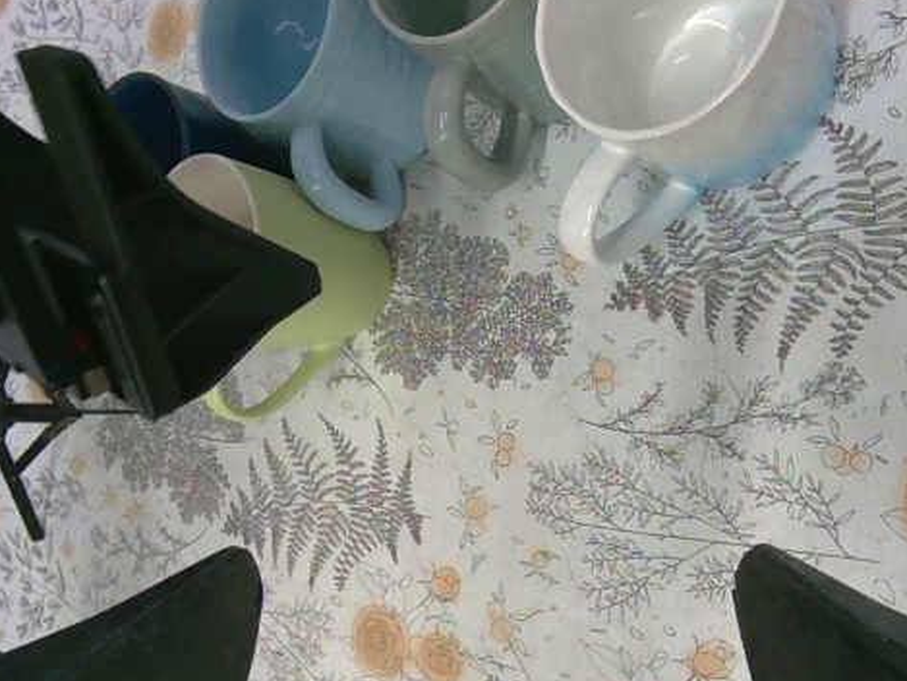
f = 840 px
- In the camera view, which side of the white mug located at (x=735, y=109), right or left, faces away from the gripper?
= right
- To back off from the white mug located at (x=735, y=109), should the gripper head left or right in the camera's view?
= left
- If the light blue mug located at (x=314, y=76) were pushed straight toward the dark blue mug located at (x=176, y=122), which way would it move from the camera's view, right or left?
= left
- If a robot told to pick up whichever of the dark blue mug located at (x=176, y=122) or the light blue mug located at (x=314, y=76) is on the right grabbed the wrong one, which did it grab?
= the dark blue mug
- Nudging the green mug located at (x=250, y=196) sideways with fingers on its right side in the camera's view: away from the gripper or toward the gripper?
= away from the gripper
